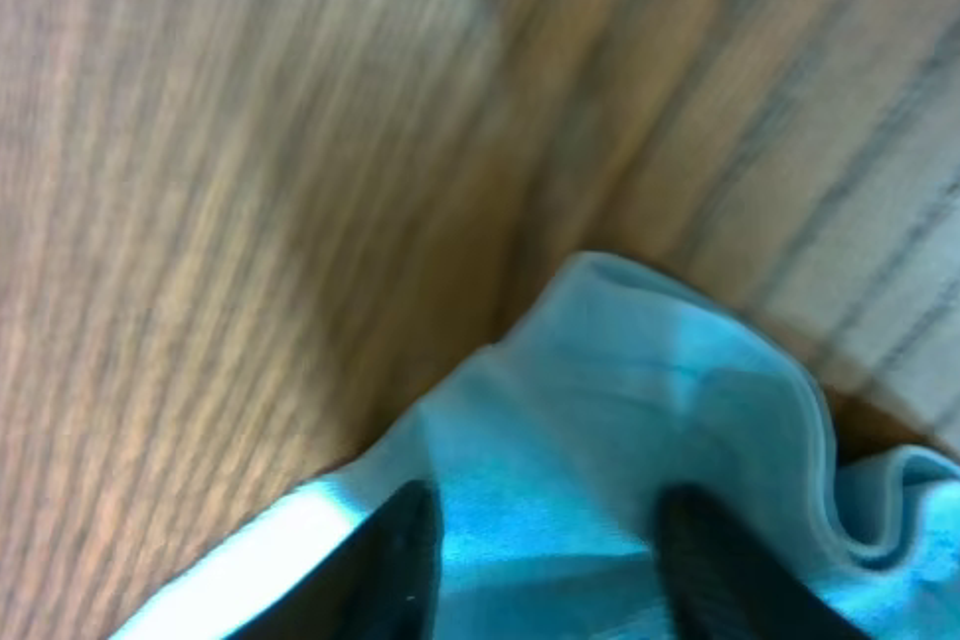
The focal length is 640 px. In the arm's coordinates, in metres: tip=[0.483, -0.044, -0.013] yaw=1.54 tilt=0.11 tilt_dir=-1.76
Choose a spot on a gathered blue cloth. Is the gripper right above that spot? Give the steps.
Gathered blue cloth: at (631, 396)
Spot straight below the gripper: (548, 517)
Offset right in the picture ≈ 0.011 m
Offset up in the picture ≈ 0.022 m
Picture right, in the arm's axes = (cos(yaw), sin(yaw)) = (cos(1.54), sin(1.54)) = (0.031, 1.000)
Picture up, in the arm's axes = (-sin(yaw), cos(yaw)) = (-1.000, 0.031)
Move = offset right × picture right + offset up × picture up = 0.011 × (0.031, 1.000) + 0.022 × (-1.000, 0.031) = (-0.022, 0.012) m
New position = tip + move = (0.483, -0.044) + (-0.022, 0.012) = (0.461, -0.032) m
Distance to move = √((-0.022)² + 0.012²) = 0.025 m
Lined up (within 0.02 m)? 0.025 ≥ 0.02, so no
